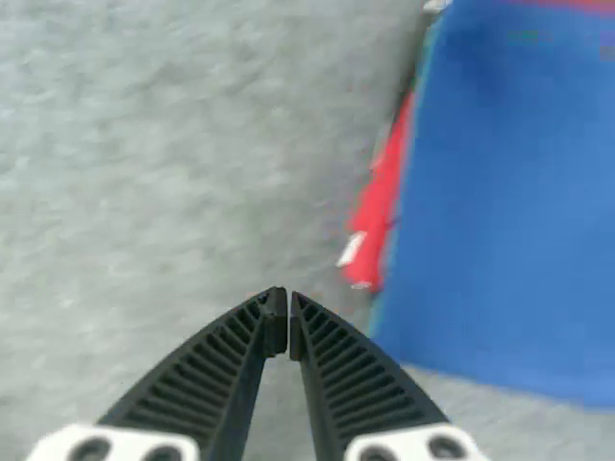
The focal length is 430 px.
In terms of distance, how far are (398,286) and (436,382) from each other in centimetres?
10.4

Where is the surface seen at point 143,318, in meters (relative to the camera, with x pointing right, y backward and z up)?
(-0.106, -0.266, -0.054)

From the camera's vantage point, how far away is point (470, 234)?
0.213 m

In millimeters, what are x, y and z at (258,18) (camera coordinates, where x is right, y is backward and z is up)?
(-32, -240, 117)

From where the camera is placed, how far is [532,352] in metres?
0.222

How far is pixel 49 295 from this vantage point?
0.261m

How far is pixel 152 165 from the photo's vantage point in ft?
0.822

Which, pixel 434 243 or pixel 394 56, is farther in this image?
pixel 394 56

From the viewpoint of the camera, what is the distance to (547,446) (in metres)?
0.294

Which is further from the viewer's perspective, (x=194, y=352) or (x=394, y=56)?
(x=394, y=56)

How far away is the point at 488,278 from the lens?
8.53 inches

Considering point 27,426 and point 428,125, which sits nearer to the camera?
point 428,125

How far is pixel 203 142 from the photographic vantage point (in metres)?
0.250

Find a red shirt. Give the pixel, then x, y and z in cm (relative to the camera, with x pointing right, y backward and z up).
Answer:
(384,203), at (3.3, -21.3, 1.4)

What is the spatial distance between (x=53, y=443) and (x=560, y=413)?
314 mm

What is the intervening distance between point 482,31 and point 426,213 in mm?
91

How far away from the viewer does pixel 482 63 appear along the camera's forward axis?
208 millimetres

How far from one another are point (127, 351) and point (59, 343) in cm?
4.1
